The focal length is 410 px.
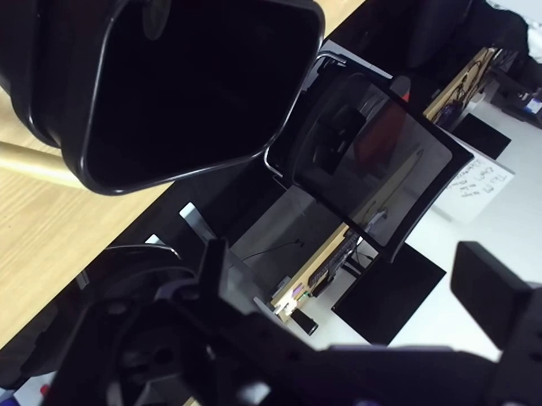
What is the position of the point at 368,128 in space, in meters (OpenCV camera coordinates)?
(0.369, -0.281, 1.570)

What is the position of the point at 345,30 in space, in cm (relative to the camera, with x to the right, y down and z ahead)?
(43.4, -100.6, 241.9)

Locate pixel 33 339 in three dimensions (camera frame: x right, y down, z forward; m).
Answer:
(-1.004, 0.576, 1.735)

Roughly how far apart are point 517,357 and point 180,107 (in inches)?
11.40

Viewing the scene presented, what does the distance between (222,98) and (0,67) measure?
0.517ft

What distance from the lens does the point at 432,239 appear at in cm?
290.0

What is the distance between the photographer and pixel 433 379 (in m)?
0.087

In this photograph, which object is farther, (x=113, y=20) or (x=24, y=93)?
(x=24, y=93)

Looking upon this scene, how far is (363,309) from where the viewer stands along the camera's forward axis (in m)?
2.543

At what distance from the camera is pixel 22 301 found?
57.8 cm

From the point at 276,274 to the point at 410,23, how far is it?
176.0cm

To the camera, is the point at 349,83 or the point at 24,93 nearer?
the point at 24,93

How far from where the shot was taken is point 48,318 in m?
1.802

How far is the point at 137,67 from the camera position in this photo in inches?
13.67

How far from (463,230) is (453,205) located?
0.714 ft

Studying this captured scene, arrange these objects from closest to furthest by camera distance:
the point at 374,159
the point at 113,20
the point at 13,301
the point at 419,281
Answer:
the point at 113,20 < the point at 13,301 < the point at 374,159 < the point at 419,281

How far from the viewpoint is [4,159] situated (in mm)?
325

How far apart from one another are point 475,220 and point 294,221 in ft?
4.086

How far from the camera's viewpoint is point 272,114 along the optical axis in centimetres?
32.7

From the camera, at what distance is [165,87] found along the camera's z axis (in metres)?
0.339

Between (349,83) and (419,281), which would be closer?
(349,83)

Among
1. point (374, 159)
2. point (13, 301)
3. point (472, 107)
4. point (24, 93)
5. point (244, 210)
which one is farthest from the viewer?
point (472, 107)

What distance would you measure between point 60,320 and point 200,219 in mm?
1014
